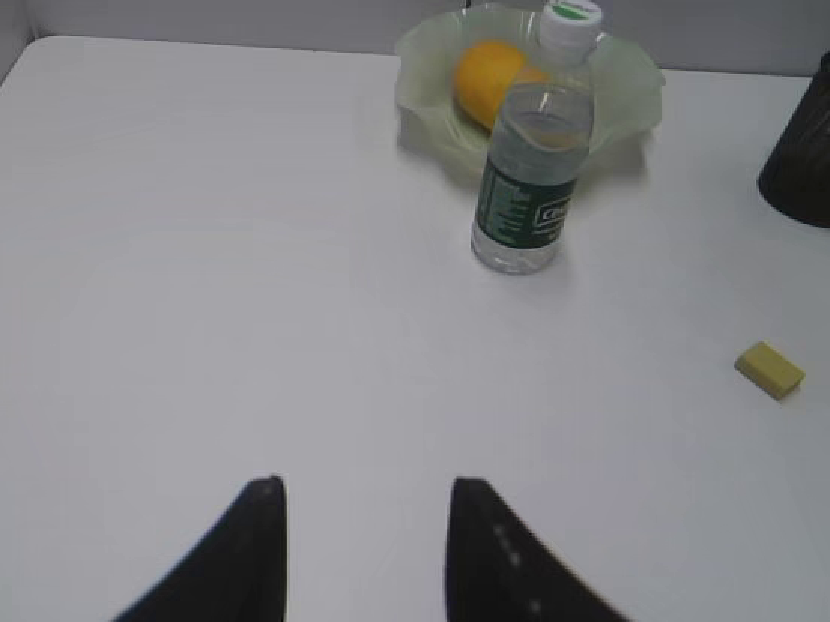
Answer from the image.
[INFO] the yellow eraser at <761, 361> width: 0.023 m
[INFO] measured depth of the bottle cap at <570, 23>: 0.385 m
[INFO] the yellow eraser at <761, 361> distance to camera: 0.445 m
